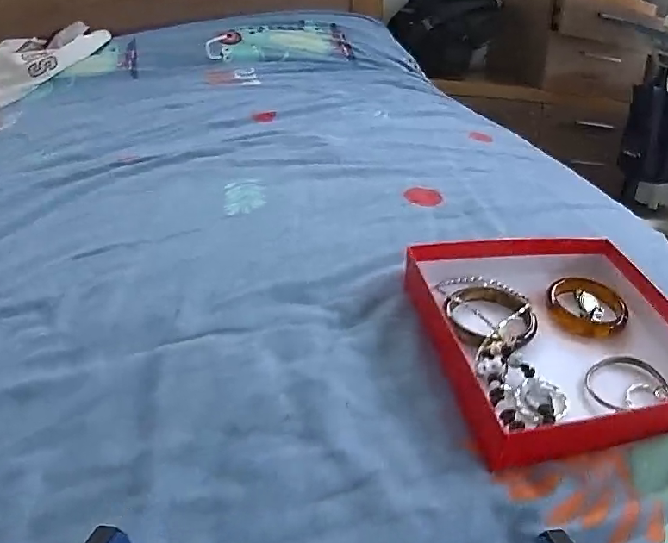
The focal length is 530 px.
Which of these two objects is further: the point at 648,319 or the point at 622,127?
the point at 622,127

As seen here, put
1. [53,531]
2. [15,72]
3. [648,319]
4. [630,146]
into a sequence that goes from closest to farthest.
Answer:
1. [53,531]
2. [648,319]
3. [15,72]
4. [630,146]

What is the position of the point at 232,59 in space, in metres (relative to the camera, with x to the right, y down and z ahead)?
(-0.256, -0.563, 1.292)

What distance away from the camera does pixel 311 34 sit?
54.00 inches

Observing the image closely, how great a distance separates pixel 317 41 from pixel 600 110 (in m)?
1.07

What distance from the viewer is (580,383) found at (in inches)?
13.85

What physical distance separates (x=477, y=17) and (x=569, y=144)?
0.56 m

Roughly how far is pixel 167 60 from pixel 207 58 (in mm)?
105

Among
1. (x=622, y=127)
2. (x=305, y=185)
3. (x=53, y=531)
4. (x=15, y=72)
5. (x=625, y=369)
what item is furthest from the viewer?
(x=622, y=127)

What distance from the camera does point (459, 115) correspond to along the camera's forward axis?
3.192ft

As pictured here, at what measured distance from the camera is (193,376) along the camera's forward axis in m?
0.35

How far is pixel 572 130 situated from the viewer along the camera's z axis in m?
1.76

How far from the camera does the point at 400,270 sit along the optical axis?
0.47 metres

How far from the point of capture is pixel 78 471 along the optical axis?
280 millimetres

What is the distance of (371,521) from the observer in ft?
0.83

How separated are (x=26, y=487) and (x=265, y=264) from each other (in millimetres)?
276

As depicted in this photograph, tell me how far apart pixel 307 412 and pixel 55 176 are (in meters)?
0.58

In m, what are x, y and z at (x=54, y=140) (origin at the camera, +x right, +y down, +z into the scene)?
(-0.492, -0.259, 0.846)

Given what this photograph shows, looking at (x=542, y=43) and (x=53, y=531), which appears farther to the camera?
(x=542, y=43)

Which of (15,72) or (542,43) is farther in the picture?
(542,43)

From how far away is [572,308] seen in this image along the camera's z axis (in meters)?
0.43

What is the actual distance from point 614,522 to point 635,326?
211mm

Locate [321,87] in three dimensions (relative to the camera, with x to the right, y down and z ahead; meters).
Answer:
(-0.024, -0.392, 1.078)
